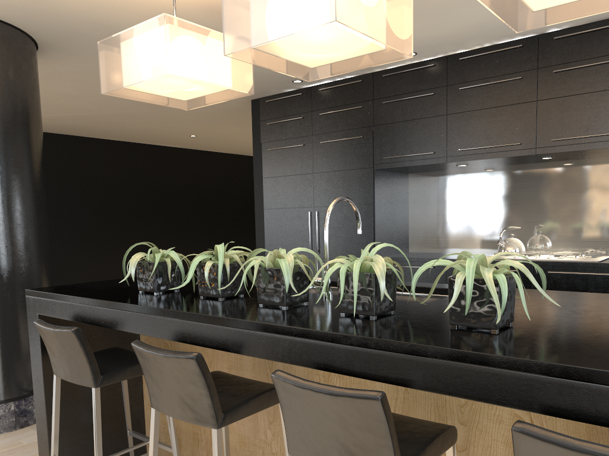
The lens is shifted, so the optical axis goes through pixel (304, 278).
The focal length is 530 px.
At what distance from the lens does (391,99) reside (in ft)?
15.5

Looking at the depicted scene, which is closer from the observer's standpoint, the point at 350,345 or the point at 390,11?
the point at 350,345

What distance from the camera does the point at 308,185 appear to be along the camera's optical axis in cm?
539

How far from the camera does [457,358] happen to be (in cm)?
127

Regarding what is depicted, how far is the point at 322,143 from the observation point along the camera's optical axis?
5237 mm

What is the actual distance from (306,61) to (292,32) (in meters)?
0.43

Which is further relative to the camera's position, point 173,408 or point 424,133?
point 424,133

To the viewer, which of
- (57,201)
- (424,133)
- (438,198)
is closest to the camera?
(424,133)

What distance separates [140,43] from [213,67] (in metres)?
0.34

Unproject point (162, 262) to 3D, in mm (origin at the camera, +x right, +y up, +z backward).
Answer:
(-656, 72, -2420)

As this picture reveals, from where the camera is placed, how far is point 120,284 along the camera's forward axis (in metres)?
2.85

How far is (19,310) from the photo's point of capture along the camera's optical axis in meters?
3.60

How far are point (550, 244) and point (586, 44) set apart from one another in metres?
1.65

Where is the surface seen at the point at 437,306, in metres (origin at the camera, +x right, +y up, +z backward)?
(0.48, -0.10, -1.90)

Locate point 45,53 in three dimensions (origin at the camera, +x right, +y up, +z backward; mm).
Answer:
(-2023, 1756, -4100)

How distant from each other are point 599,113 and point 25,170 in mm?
4043

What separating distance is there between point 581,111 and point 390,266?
9.70 feet

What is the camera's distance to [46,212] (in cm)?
392

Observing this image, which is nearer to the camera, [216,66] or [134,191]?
[216,66]

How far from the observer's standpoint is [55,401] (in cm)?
253

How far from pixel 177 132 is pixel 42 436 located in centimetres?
587

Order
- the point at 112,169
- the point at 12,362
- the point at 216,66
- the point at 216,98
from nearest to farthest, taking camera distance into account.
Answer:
the point at 216,66
the point at 216,98
the point at 12,362
the point at 112,169

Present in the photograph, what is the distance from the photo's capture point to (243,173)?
415 inches
